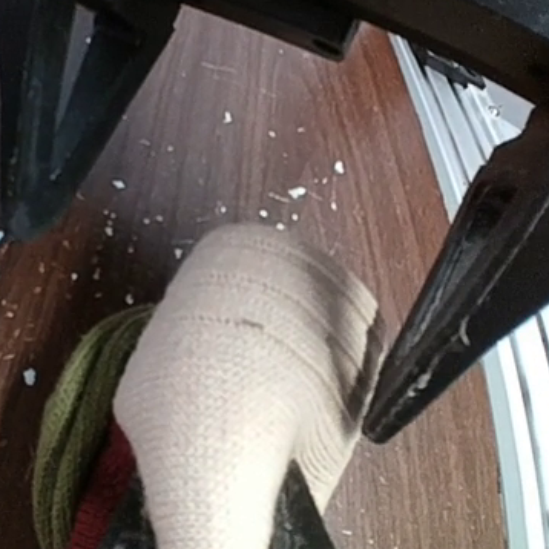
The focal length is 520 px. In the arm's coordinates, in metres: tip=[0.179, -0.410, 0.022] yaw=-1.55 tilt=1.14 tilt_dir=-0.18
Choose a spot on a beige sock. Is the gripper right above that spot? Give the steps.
Beige sock: at (253, 364)
Spot straight below the gripper: (213, 485)
Offset right in the picture ~ -0.004 m
Offset up in the picture ~ 0.016 m
Picture right, in the arm's axes = (cos(yaw), sin(yaw)) = (cos(-1.55), sin(-1.55)) = (0.021, -1.000)
Picture up, in the arm's axes = (-sin(yaw), cos(yaw)) = (1.000, 0.021)
Move = offset right * picture right + offset up * picture up = -0.004 * (0.021, -1.000) + 0.016 * (1.000, 0.021) = (0.016, 0.004) m
Goal = tip + move = (0.179, -0.410) + (0.016, 0.004) = (0.195, -0.406) m
Distance to move = sqrt(0.016**2 + 0.004**2) = 0.016 m
Lined up (within 0.02 m)? 0.016 < 0.02, so yes
